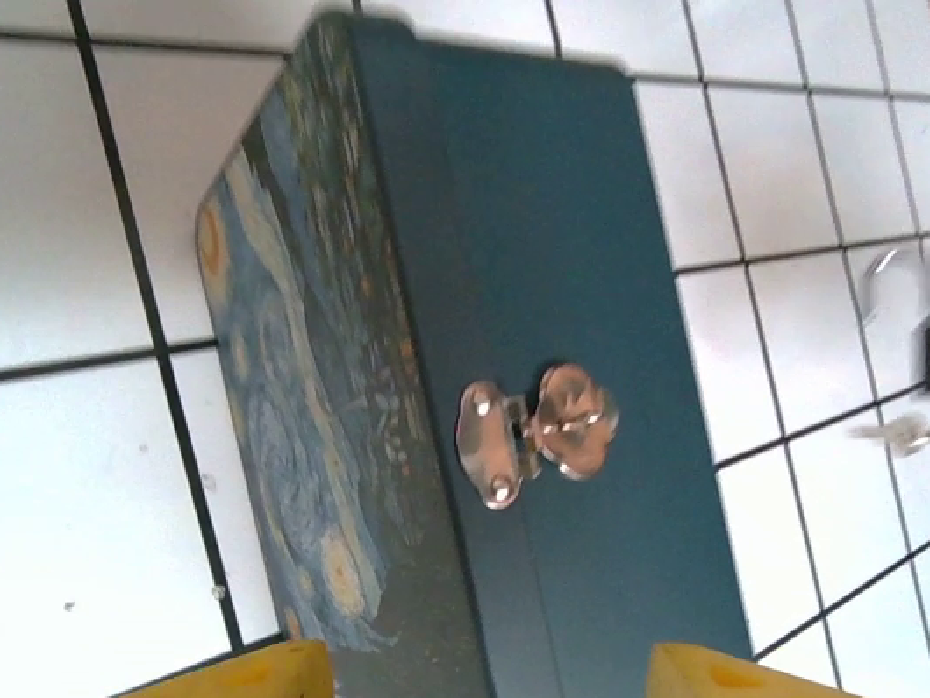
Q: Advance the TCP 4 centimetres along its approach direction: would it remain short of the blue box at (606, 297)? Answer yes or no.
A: yes
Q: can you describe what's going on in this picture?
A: a dark teal box with a shiny metal latch sits on a white tiled surface with dark grout lines, and one side of it has a swirly starry night style painting. on the right edge there's a padlock-like shackle and what looks like a small key, both partly cut off or blurry. two yellow gripper tips poke in at the bottom.
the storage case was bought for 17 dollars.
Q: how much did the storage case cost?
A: 17 dollars
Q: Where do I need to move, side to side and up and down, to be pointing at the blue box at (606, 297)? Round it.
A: 3 centimetres right, 3 centimetres up
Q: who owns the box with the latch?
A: can't tell from the photo
